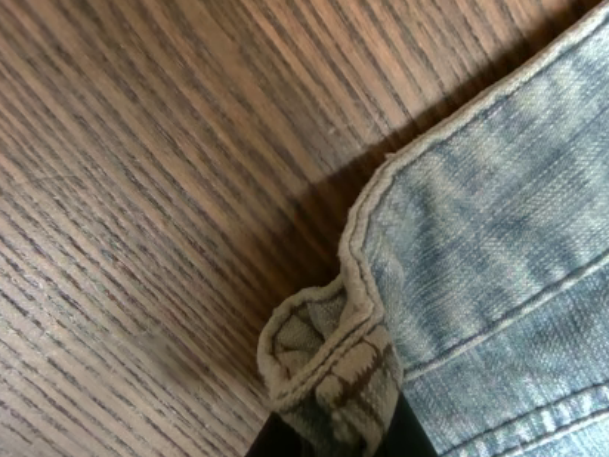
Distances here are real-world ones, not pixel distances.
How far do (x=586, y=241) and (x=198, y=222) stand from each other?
0.078 metres

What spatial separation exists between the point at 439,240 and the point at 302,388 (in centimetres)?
4.0

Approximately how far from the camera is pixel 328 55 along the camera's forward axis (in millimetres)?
86

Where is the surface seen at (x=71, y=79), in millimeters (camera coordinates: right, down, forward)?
(-40, -26, 85)

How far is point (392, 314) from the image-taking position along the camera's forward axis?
96 mm

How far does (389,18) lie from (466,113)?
22 mm

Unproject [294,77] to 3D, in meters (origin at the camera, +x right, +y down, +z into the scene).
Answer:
(-0.002, -0.027, 0.087)

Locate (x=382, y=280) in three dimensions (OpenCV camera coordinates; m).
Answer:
(0.016, 0.010, 0.094)

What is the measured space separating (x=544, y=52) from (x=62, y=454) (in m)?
0.125

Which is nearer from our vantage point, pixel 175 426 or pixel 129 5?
pixel 129 5

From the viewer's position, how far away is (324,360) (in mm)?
77

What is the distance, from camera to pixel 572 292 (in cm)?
9.7

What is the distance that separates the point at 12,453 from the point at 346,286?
0.255ft

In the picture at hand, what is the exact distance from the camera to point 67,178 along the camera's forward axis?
8.9 centimetres

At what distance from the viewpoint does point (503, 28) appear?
0.284ft

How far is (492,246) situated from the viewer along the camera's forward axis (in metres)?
0.093

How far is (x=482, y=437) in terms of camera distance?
0.104 metres

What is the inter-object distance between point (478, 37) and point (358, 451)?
0.074m

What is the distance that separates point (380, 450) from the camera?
65mm
